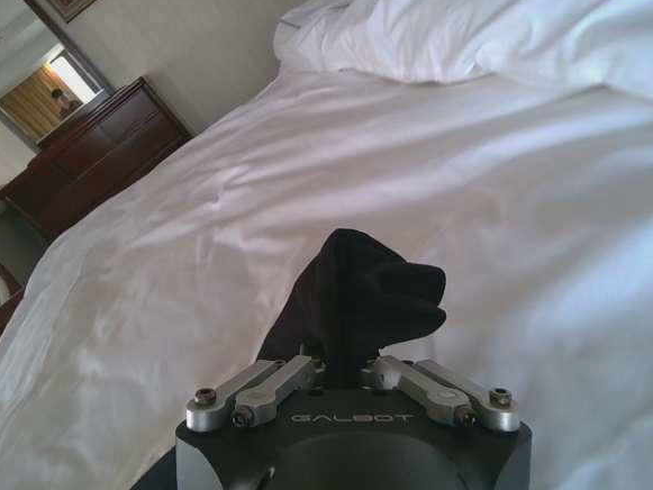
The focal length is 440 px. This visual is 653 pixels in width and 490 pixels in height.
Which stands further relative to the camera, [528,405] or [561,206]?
[561,206]

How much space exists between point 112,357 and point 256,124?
65.5 cm

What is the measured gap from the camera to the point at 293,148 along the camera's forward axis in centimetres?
72.7

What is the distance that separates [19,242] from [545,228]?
328.8cm

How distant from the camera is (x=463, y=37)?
500 mm

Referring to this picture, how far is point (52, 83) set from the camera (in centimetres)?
287.3

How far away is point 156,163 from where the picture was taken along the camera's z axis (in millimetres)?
2856

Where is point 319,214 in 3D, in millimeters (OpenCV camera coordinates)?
(-8, -38, 541)

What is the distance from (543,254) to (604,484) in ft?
0.440

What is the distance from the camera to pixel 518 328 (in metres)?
0.266

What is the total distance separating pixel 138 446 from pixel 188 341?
122mm

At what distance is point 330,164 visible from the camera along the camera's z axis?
0.620 metres

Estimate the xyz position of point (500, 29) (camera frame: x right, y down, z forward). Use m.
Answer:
(0.174, -0.215, 0.443)

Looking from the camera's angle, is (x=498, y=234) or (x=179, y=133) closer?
(x=498, y=234)

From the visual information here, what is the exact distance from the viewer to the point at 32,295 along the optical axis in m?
1.174

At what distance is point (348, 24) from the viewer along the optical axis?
790 millimetres

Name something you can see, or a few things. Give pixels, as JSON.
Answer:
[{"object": "black cloth", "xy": [356, 287]}]

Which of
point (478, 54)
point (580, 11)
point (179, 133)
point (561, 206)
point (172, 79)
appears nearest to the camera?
point (561, 206)
